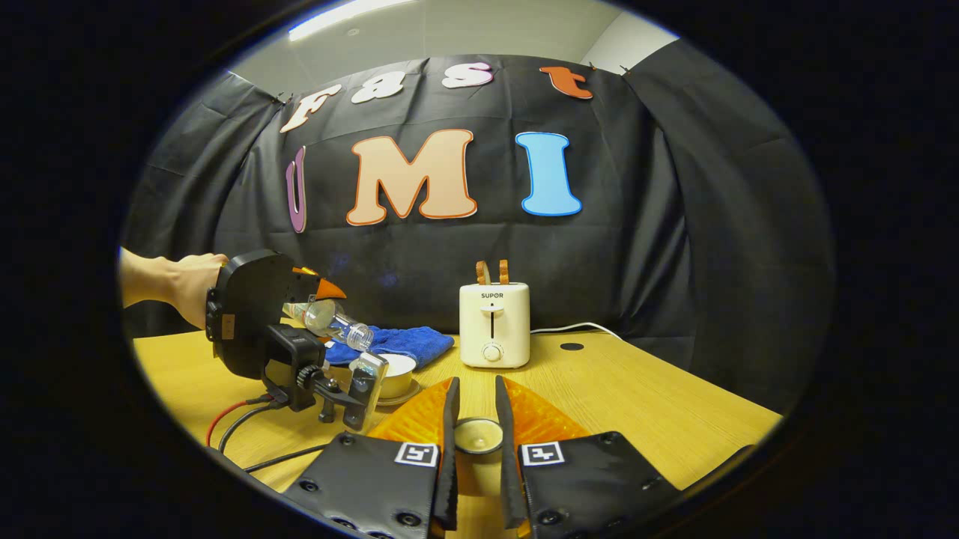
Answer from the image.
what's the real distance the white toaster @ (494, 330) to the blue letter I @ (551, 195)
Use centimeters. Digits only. 44.5
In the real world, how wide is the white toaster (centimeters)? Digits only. 12.5
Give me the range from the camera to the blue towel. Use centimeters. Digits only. 44.6
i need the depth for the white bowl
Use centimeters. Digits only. 25.6
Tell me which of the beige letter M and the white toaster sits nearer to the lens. white toaster
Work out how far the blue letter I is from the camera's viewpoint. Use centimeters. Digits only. 60.1
